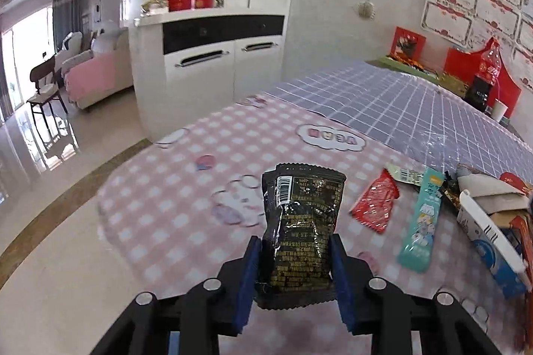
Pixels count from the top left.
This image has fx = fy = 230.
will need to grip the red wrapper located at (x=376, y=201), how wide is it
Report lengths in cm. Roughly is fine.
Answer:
approx. 4 cm
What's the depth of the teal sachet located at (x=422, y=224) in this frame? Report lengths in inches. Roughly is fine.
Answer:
approx. 8 in
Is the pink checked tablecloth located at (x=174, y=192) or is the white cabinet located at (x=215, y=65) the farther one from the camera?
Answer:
the white cabinet
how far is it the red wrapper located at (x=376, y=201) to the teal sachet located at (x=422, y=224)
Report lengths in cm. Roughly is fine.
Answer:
approx. 6 cm
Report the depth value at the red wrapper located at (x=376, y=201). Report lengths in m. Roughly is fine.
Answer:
approx. 0.23 m
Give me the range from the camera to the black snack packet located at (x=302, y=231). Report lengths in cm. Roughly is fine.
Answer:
approx. 12 cm
